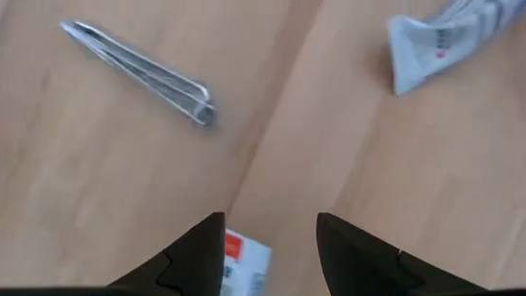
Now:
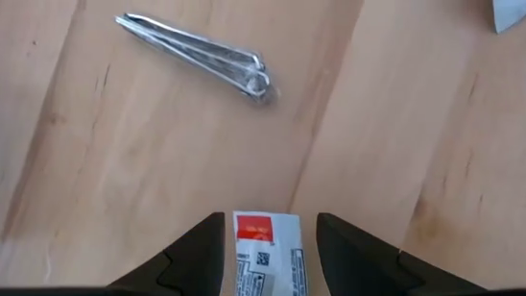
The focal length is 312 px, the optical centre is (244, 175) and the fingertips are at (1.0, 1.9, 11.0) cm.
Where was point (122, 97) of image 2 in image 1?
[63, 105]
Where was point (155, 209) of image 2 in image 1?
[95, 219]
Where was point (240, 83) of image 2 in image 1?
[188, 111]
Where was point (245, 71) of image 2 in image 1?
[193, 101]
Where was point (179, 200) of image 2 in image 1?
[119, 212]
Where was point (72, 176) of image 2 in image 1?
[1, 179]
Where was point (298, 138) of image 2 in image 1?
[235, 165]
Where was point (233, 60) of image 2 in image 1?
[183, 88]
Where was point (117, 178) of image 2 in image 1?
[54, 185]
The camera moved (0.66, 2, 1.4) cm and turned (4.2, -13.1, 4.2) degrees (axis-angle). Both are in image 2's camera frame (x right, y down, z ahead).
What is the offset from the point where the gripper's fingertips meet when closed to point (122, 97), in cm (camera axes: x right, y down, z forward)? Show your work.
In image 1: (63, 105)
Lens distortion: small
Corrected for the turn = (63, 105) rotated by (-4.2, 13.1, -4.2) degrees = (147, 144)
Parallax in y = 144 − 97 = 47 px
Pixels from centre = 144 − 175 = -31 px
Depth = (focal length × move down − pixels from centre × move ahead) ÷ parallax = (312 × 2 − (-31) × 1.4) ÷ 47 = (624 − (-43.4)) ÷ 47 = 667.4 ÷ 47 = 14.2 cm
Right of the camera = (x − centre x) × depth ÷ focal length = (122 − 244) × 14.2 ÷ 312 = -5.6 cm
Down from the camera = (y − centre y) × depth ÷ focal length = (97 − 175) × 14.2 ÷ 312 = -3.5 cm
From the fingertips = (right, down, depth) − fingertips = (-5.6, -3.5, 14.2) − (1.0, 1.9, 11.0) = (-6.6, -5.4, 3.2) cm
Would the fingertips close on that exact spot? no
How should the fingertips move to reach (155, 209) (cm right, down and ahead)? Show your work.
In image 1: (95, 219)
Lens distortion: small
Corrected for the turn = (95, 219) rotated by (-4.2, 13.1, -4.2) degrees = (178, 246)
Parallax in y = 246 − 209 = 37 px
Pixels from centre = 246 − 175 = 71 px
Depth = (focal length × move down − pixels from centre × move ahead) ÷ parallax = (312 × 2 − 71 × 1.4) ÷ 37 = (624 − 99.4) ÷ 37 = 524.6 ÷ 37 = 14.2 cm
Right of the camera = (x − centre x) × depth ÷ focal length = (155 − 244) × 14.2 ÷ 312 = -4.1 cm
Down from the camera = (y − centre y) × depth ÷ focal length = (209 − 175) × 14.2 ÷ 312 = 1.5 cm
From the fingertips = (right, down, depth) − fingertips = (-4.1, 1.5, 14.2) − (1.0, 1.9, 11.0) = (-5.1, -0.4, 3.2) cm
Would the fingertips close on that exact spot? no
